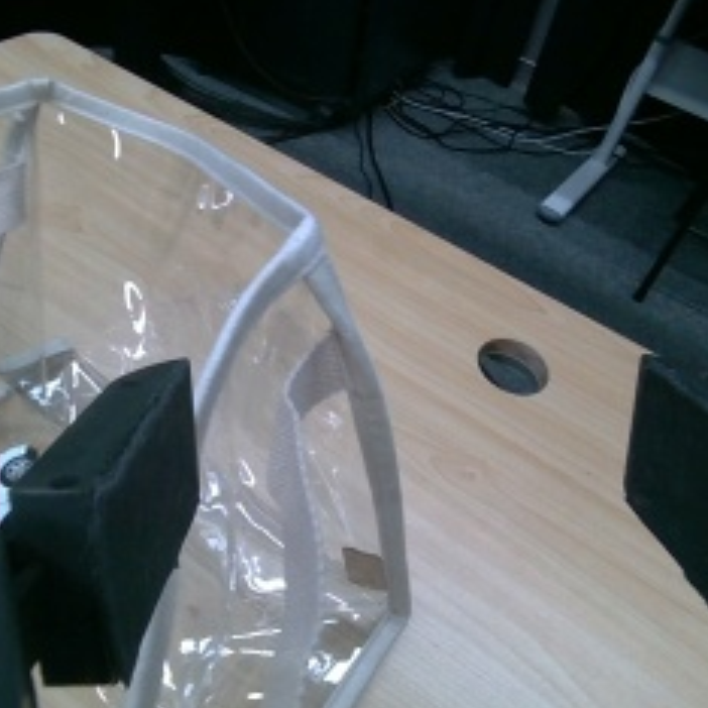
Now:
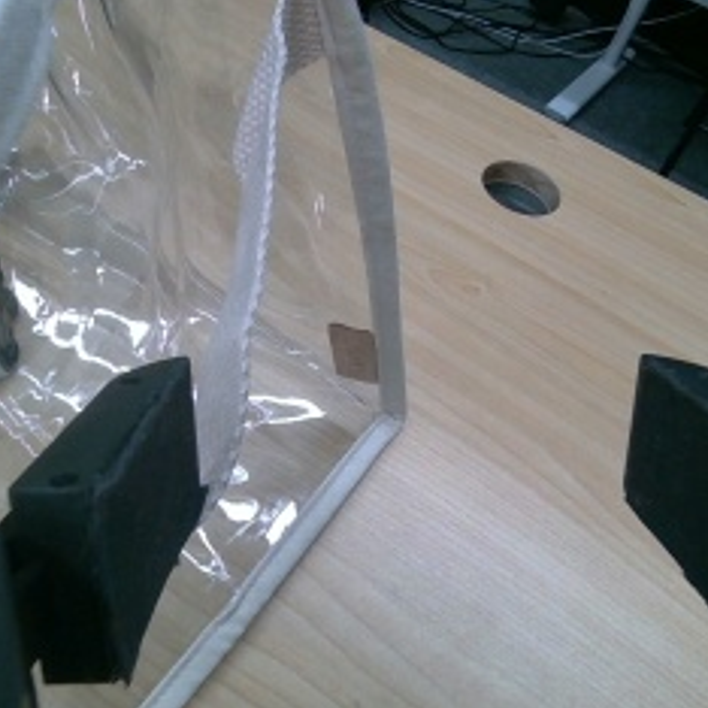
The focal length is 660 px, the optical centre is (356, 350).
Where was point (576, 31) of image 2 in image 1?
[568, 131]
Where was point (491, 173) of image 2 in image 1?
[486, 349]
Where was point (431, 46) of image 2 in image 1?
[431, 147]
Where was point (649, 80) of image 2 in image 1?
[639, 175]
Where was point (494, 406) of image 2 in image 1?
[489, 597]
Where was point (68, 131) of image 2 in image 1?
[110, 330]
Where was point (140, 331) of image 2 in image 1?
hidden
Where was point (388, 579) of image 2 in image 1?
out of view
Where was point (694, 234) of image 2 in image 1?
hidden
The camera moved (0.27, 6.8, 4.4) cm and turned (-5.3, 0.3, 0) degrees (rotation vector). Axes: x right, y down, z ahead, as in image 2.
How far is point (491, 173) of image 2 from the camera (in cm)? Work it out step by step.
In image 1: (486, 349)
Lens distortion: small
Corrected for the turn = (486, 349) rotated by (5.3, -0.3, 0) degrees = (483, 288)
Shift in y = 288 − 173 = 115 px
Pixels from centre = 288 − 350 = -62 px
Depth = (focal length × move down − pixels from centre × move ahead) / shift = (660 × 6.8 − (-62) × 4.4) / 115 = (4488 − (-272.8)) / 115 = 4760.8 / 115 = 41.4 cm
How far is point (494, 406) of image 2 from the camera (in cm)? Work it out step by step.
In image 1: (489, 597)
Lens distortion: small
Corrected for the turn = (489, 597) rotated by (5.3, -0.3, 0) degrees = (482, 529)
Shift in y = 529 − 406 = 123 px
Pixels from centre = 529 − 350 = 179 px
Depth = (focal length × move down − pixels from centre × move ahead) / shift = (660 × 6.8 − 179 × 4.4) / 123 = (4488 − 787.6) / 123 = 3700.4 / 123 = 30.1 cm
